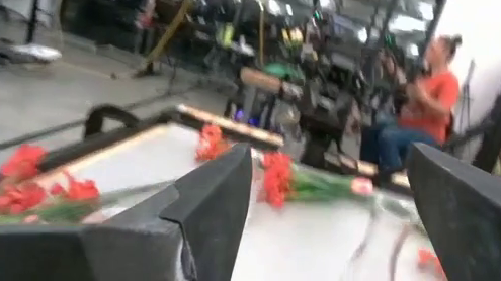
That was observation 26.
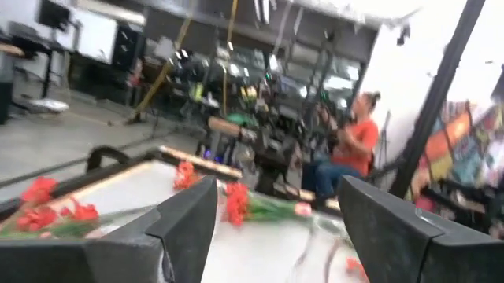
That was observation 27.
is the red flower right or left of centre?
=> Left.
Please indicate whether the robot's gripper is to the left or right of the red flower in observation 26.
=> Right.
